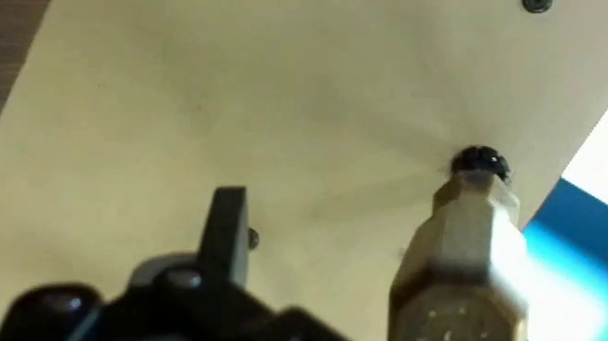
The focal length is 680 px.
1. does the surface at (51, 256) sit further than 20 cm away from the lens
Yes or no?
Yes
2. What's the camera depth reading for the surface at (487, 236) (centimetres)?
The camera depth at the surface at (487, 236) is 18.9 cm.
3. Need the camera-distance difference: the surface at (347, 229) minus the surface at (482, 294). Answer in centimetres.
The distance from the camera to the surface at (347, 229) minus the distance to the surface at (482, 294) comes out to 21.6 cm.
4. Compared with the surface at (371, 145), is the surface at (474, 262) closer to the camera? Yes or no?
Yes
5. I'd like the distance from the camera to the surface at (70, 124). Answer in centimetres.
Looking through the camera, the surface at (70, 124) is about 41.3 cm away.
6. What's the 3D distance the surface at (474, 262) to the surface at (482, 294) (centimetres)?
The Euclidean distance from the surface at (474, 262) to the surface at (482, 294) measures 1.0 cm.
